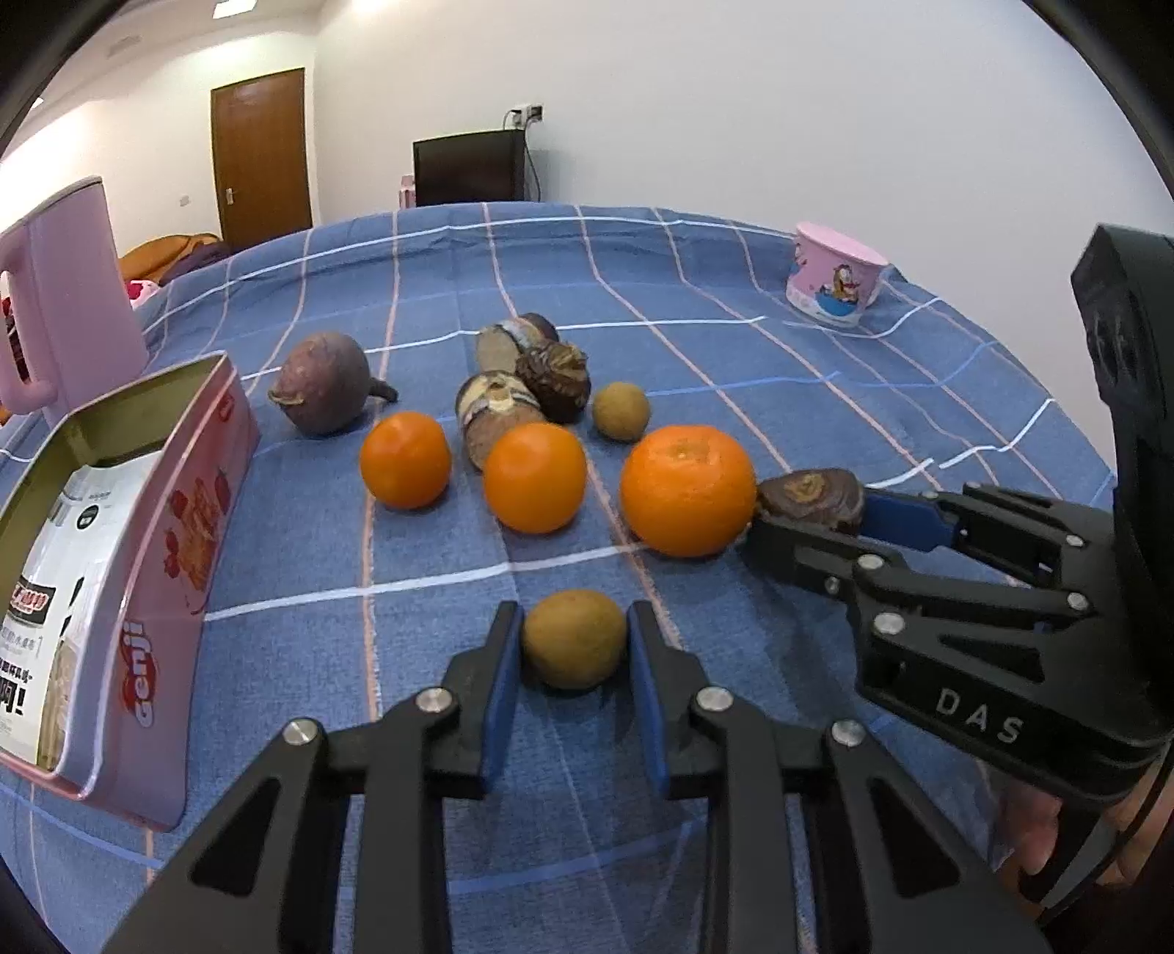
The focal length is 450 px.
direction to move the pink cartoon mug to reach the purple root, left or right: left
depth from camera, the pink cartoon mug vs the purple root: farther
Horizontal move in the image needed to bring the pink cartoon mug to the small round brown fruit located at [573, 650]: left.
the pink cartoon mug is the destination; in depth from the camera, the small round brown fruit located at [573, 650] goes farther
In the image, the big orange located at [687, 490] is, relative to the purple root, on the right.
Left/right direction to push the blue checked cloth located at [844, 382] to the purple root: left.
